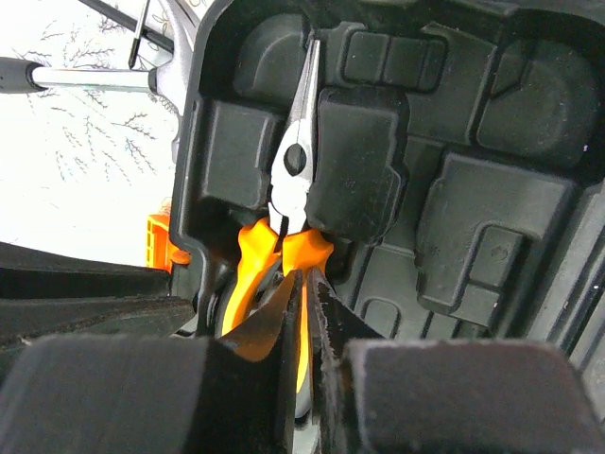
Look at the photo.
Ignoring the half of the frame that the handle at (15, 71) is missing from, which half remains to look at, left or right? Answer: Left
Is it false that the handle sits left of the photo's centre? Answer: No
